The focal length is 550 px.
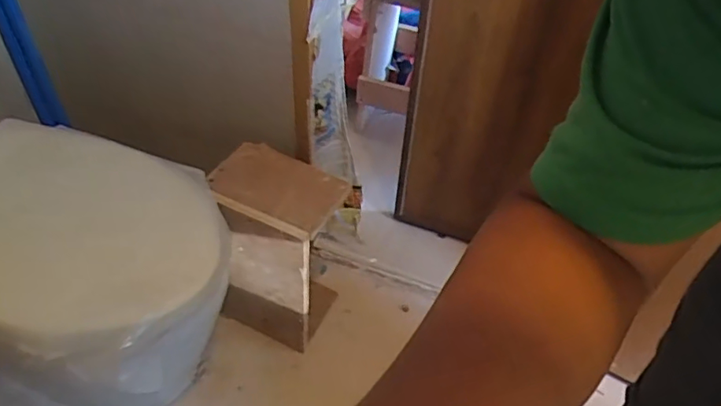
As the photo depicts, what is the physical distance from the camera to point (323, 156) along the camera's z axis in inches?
47.15

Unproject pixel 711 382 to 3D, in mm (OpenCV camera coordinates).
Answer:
(324, 166, 513)

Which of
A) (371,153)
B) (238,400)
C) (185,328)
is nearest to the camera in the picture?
(185,328)

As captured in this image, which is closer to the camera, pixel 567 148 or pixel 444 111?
pixel 567 148

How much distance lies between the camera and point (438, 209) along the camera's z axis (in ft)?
4.400

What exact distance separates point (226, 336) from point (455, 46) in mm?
775

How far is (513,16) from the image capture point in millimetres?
973

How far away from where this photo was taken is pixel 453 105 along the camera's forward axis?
1.134m

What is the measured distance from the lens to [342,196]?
3.330ft

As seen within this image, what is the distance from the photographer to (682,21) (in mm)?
220

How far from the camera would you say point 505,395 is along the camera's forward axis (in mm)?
223

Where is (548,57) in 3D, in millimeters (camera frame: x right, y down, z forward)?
(363, -281, 1074)

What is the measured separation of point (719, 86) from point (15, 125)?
1.071 metres

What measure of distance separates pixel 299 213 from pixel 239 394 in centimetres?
43.2

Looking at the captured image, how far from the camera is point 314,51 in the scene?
39.13 inches

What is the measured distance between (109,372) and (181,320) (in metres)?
0.121

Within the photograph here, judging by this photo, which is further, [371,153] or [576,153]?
[371,153]

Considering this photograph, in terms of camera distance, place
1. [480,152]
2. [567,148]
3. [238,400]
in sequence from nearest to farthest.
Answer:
[567,148]
[238,400]
[480,152]

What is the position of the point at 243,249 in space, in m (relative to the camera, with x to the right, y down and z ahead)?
(-0.218, 0.086, 1.033)

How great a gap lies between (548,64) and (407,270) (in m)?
0.567

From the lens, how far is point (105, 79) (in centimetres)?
120.2

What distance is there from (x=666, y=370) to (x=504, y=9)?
65.9cm
